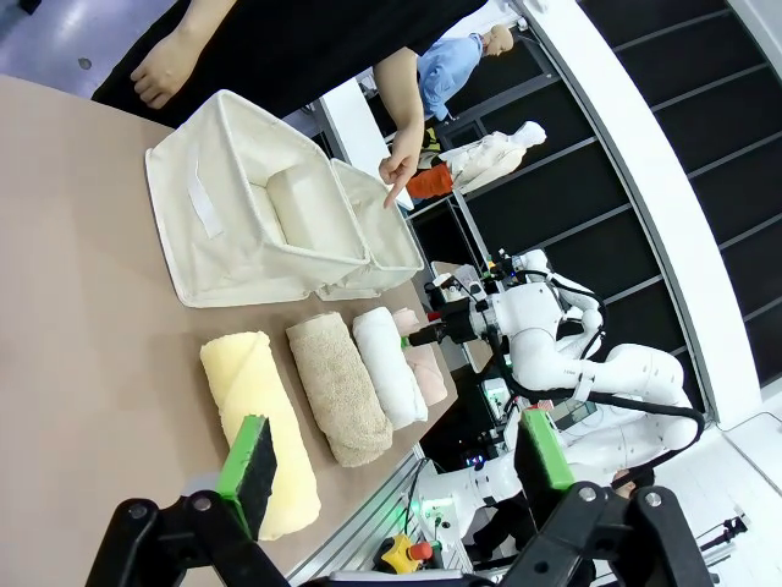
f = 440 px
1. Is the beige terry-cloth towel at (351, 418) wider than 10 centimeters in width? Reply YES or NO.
NO
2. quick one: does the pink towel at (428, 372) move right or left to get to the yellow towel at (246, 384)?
left
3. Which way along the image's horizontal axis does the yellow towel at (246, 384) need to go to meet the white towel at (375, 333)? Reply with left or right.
right
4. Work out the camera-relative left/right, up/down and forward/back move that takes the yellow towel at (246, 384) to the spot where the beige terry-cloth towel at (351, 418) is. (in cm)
right by 9.2, down by 7.0, forward by 14.2
